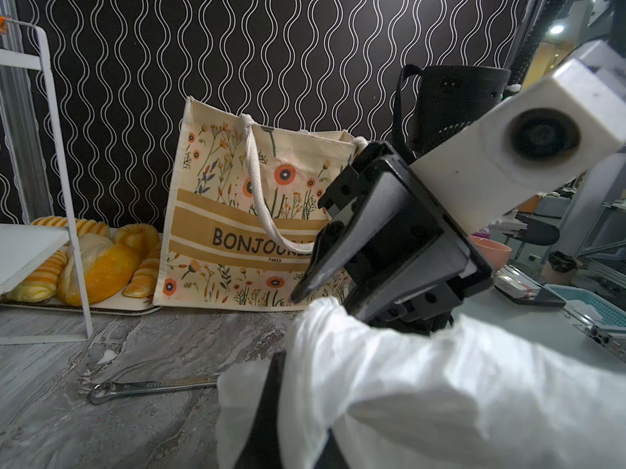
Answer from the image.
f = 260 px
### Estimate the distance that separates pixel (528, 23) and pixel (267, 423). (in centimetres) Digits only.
78.2

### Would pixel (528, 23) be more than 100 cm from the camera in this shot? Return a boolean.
False

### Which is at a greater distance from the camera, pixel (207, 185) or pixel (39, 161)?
pixel (39, 161)

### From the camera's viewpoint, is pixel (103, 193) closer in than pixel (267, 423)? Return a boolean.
False

